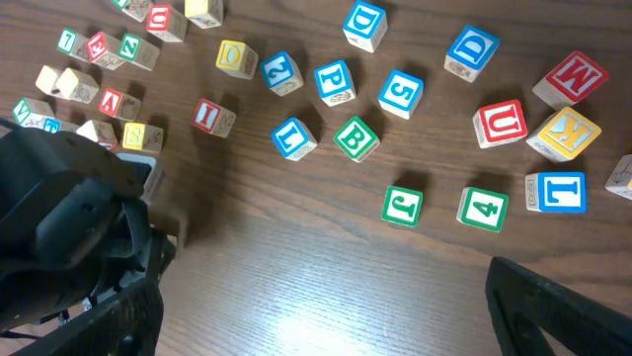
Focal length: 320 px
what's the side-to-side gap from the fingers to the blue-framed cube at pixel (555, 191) 183 millimetres right
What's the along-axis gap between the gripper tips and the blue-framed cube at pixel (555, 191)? 144 millimetres
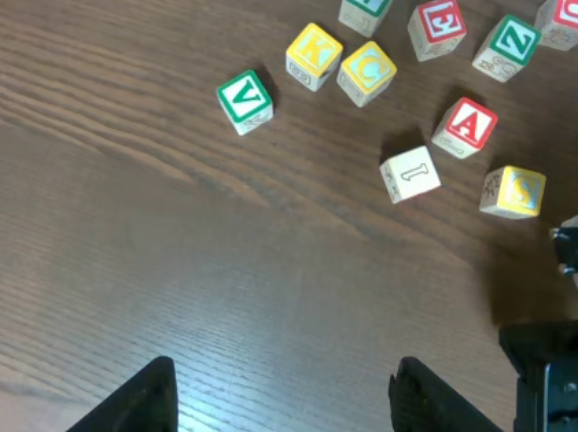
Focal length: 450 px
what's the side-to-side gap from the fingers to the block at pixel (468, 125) 132 millimetres right
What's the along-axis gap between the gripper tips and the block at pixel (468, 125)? 239 millimetres
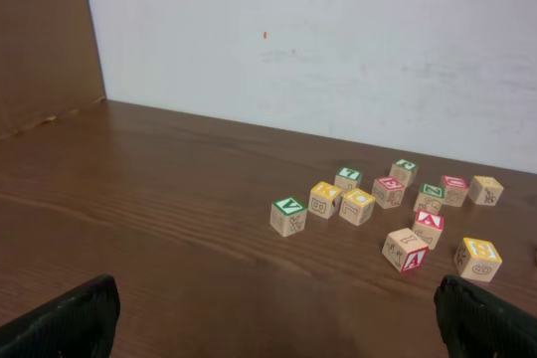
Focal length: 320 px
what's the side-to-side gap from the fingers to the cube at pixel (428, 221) 171 millimetres right
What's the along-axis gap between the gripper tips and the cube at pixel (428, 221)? 232 millimetres
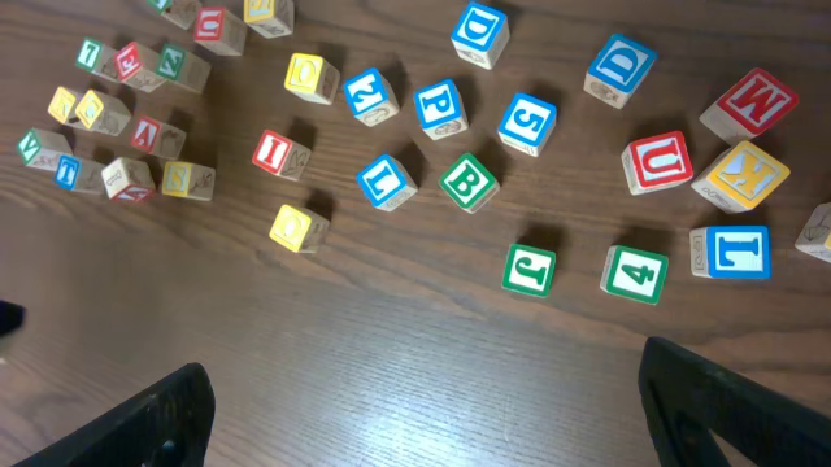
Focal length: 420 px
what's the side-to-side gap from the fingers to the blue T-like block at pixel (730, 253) 184 millimetres right
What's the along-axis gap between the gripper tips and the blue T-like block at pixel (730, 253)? 144 millimetres
